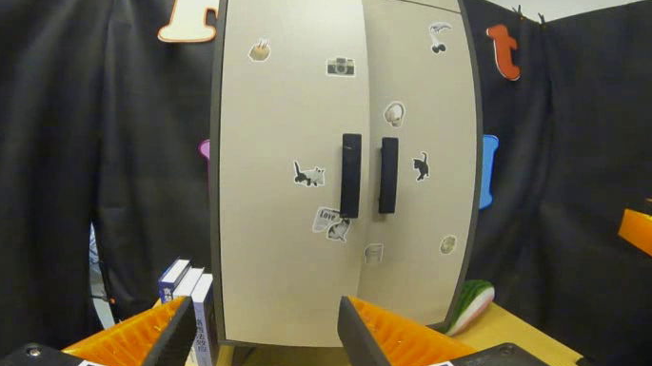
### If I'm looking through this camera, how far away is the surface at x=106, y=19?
roughly 58.5 centimetres

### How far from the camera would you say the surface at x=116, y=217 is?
roughly 69.1 centimetres

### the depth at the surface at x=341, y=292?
roughly 51.1 centimetres

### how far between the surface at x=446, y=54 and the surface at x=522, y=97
roughly 67.7 centimetres

